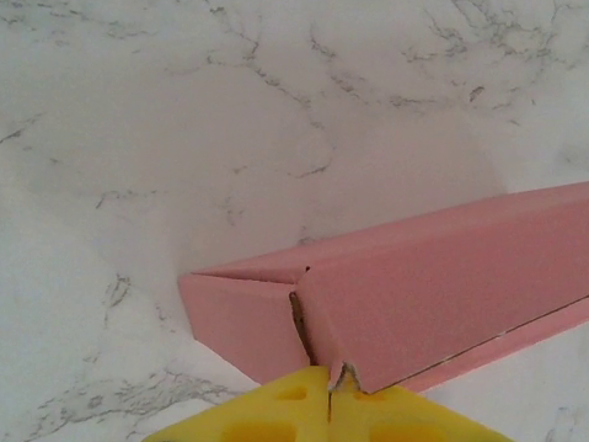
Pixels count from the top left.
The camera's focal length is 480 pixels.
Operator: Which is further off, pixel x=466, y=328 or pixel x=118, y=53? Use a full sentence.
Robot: Of pixel x=466, y=328 and pixel x=118, y=53, the one sitting further away is pixel x=118, y=53.
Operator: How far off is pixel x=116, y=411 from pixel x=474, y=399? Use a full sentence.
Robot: Pixel x=116, y=411 lies at a distance from pixel x=474, y=399 of about 188mm.
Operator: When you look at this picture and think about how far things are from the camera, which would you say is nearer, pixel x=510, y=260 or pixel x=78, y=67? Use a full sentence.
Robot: When pixel x=510, y=260 and pixel x=78, y=67 are compared by distance to the camera, the closer is pixel x=510, y=260.
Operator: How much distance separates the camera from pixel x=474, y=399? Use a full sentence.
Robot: In camera coordinates, pixel x=474, y=399 has a depth of 262mm.
